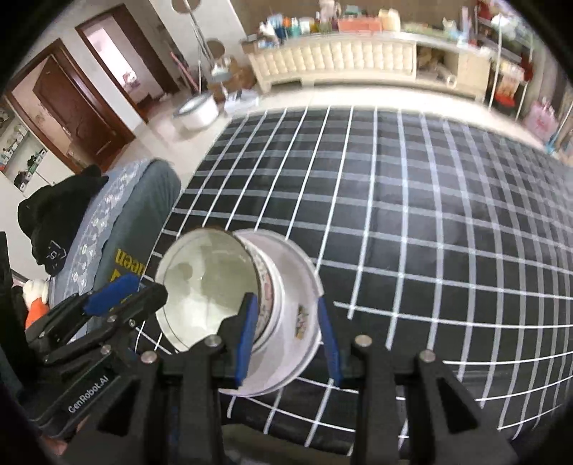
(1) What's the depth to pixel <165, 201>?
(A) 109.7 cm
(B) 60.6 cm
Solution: B
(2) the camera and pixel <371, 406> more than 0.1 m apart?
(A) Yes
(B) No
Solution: B
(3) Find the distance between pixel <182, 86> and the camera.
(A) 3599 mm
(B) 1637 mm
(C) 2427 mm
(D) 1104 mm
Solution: C
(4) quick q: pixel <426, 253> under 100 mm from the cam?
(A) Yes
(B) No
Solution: B
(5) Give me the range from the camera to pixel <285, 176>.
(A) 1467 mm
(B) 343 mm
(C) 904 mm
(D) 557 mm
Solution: B
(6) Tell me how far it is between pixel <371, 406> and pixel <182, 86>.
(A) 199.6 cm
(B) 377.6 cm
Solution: B
